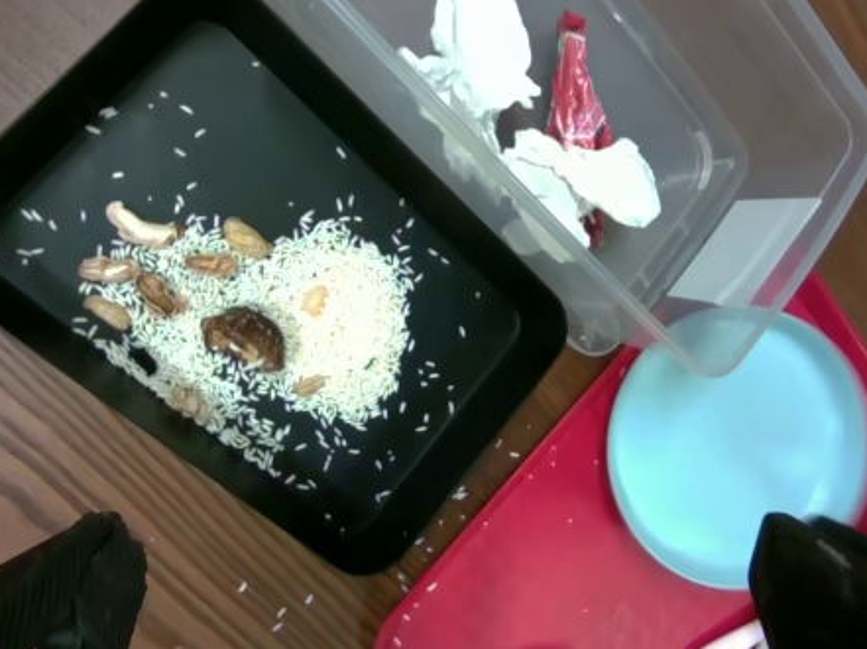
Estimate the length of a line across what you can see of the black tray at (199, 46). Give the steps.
Physical span ≈ 27.3 cm
Opposite edges: (50, 91), (449, 490)
Apparent span = √((449 - 50)² + (490 - 91)²) = 564 px
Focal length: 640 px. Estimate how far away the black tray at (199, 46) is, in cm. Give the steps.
Distance from the camera = focal length × physical span / apparent span = 640 × 27.3 / 564 = 31.0 cm
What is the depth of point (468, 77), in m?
0.332
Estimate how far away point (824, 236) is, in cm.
33.0
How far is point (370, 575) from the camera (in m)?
0.336
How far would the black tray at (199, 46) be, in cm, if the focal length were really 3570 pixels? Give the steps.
Distance from the camera = focal length × physical span / apparent span = 3570 × 27.3 / 564 = 172.8 cm
